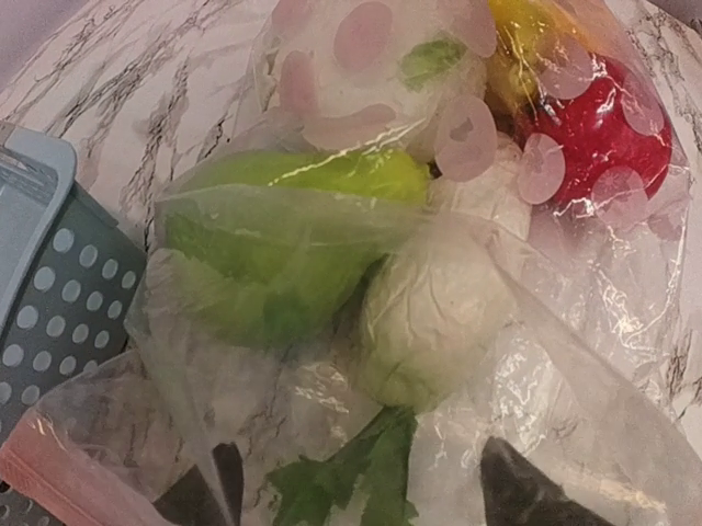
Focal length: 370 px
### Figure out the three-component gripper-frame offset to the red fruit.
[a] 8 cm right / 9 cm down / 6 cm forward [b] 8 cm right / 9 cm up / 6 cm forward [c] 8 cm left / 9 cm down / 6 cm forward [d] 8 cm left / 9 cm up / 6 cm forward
[b] 8 cm right / 9 cm up / 6 cm forward

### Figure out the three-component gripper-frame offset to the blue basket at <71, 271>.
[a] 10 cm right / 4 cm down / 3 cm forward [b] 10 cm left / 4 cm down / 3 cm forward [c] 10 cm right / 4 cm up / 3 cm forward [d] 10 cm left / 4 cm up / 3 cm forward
[d] 10 cm left / 4 cm up / 3 cm forward

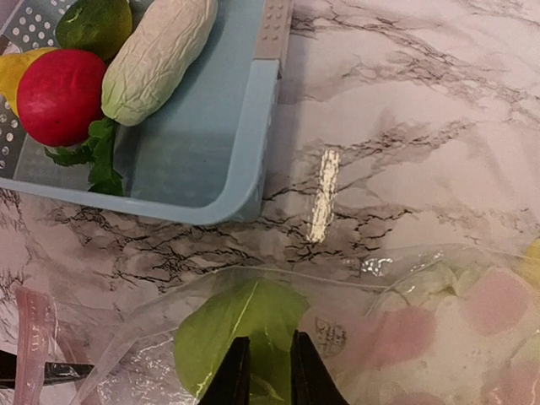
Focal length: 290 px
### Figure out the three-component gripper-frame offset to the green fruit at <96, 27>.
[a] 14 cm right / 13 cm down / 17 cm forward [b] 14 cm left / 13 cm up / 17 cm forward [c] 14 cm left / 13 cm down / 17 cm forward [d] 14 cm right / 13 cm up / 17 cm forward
[b] 14 cm left / 13 cm up / 17 cm forward

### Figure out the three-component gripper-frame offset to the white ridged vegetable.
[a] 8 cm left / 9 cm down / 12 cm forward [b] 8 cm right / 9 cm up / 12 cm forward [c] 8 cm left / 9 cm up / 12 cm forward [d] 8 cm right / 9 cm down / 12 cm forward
[c] 8 cm left / 9 cm up / 12 cm forward

